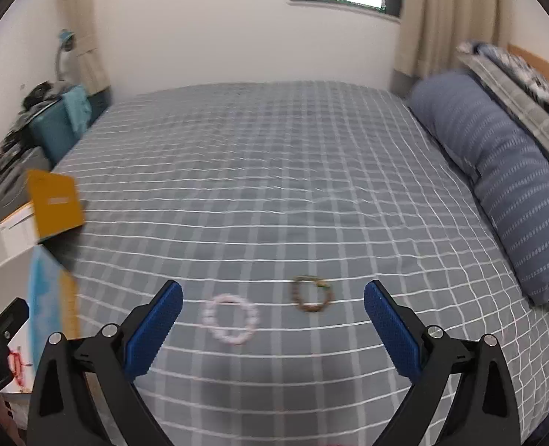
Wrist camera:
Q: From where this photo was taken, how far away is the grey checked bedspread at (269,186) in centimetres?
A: 47.7 centimeters
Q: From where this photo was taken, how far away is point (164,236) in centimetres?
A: 37.8 centimeters
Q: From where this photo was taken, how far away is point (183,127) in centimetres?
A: 69.7 centimeters
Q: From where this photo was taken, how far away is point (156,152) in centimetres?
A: 59.8 centimeters
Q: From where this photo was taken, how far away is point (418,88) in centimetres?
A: 64.1 centimeters
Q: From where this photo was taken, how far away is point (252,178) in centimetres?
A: 49.7 centimeters
